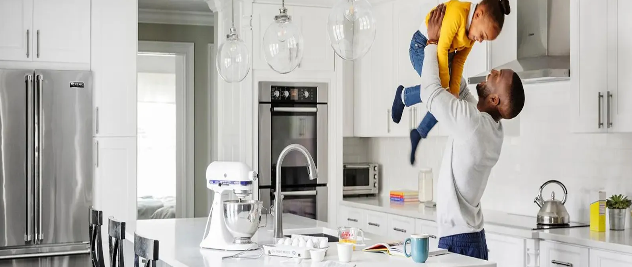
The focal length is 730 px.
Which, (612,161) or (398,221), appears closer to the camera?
(612,161)

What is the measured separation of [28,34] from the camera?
5.00 m

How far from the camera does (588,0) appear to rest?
3.74m

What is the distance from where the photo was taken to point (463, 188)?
10.1 ft

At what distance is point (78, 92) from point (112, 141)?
16.5 inches

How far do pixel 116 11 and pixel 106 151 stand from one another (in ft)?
3.30

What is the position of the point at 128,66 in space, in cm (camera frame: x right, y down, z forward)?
(-136, -49, 529)

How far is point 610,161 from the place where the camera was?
13.2 ft

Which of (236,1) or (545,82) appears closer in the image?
(545,82)

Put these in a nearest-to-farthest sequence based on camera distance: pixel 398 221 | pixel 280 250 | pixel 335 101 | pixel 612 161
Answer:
1. pixel 280 250
2. pixel 612 161
3. pixel 398 221
4. pixel 335 101

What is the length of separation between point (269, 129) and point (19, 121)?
1.79 metres

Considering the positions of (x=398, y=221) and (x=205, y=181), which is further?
(x=205, y=181)

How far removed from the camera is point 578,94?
3.78m

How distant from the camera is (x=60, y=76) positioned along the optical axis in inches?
198

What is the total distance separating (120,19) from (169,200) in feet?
7.07

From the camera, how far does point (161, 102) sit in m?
6.81

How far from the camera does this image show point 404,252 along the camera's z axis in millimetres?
2805

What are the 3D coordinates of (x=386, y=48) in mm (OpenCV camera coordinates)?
(543, -654, 5602)

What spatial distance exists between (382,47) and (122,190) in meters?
2.23

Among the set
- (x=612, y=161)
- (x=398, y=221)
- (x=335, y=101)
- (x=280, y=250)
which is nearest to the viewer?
(x=280, y=250)

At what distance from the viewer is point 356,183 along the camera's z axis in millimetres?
6111

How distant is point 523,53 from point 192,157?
11.7 feet

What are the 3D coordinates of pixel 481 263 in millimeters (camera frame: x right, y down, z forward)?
(617, 484, 2686)
